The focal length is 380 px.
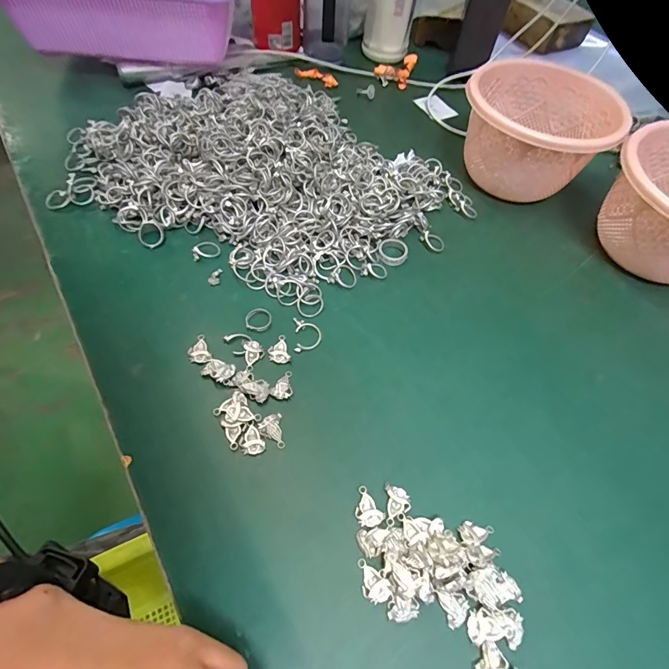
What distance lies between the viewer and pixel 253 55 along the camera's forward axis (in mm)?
497

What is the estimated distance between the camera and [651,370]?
12.45 inches

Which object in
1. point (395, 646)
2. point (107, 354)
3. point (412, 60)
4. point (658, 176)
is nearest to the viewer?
point (395, 646)

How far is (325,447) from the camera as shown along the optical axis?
257 mm

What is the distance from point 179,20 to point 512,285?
49.9 cm

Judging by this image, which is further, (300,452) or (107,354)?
(107,354)

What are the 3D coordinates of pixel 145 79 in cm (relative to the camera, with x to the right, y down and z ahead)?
(-22.6, -30.6, 45.7)

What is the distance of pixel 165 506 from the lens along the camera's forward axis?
23.2cm

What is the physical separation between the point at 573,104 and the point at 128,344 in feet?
1.63

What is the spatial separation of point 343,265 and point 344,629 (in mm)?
258

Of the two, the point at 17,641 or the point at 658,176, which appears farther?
the point at 658,176

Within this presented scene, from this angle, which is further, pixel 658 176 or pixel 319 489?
pixel 658 176

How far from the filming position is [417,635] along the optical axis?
208 millimetres

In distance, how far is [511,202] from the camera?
0.42 metres

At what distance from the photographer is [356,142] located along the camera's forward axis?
0.43 m

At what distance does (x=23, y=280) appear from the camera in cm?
116.6

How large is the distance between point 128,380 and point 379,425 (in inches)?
7.20

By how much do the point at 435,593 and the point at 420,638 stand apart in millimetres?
23

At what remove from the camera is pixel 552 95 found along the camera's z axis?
0.42m

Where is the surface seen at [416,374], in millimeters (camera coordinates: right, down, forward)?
(63, 31, 296)

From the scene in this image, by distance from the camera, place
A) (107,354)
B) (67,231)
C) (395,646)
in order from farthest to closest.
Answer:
(67,231), (107,354), (395,646)

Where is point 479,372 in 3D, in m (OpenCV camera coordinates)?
(0.115, 0.030, 0.304)

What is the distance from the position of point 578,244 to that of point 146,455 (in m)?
0.43
